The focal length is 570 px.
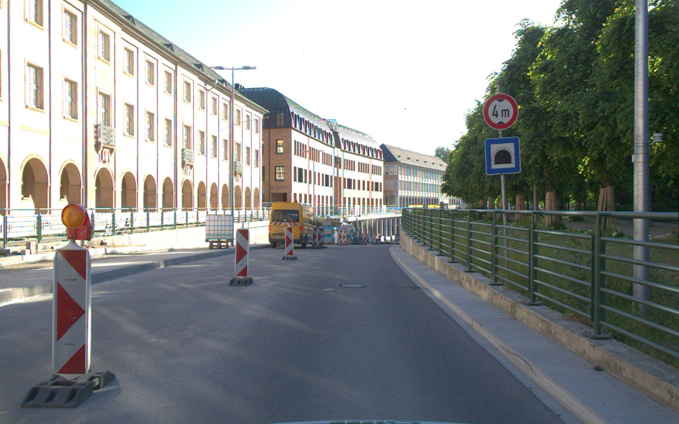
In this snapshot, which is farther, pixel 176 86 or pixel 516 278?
pixel 176 86

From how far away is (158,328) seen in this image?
753cm

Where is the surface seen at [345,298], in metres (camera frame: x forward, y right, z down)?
(10.62, 0.01, 1.59)

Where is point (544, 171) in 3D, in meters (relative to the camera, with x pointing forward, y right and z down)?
(30.08, 10.53, -1.87)

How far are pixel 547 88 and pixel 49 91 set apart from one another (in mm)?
24318

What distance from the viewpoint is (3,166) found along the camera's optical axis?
26207 mm

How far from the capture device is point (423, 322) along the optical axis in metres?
8.29

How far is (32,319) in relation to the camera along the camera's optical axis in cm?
791

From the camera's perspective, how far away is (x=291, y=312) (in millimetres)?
9039

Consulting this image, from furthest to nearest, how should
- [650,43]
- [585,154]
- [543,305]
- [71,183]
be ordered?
1. [71,183]
2. [585,154]
3. [543,305]
4. [650,43]

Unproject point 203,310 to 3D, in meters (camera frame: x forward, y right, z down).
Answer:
(9.04, -2.24, 1.54)

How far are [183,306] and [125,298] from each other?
4.38ft

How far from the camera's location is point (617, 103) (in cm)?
1650

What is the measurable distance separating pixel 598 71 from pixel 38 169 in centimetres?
2643

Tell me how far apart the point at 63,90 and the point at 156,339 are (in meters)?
28.4

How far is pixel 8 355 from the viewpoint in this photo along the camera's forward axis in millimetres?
5980

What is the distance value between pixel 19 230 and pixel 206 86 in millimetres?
30722

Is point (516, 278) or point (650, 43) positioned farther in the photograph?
point (516, 278)

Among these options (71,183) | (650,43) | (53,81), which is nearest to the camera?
(650,43)

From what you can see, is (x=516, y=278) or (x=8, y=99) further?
(x=8, y=99)

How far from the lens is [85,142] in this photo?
33.2 metres

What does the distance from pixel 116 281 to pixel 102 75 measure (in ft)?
86.9

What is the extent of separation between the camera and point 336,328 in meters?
7.68
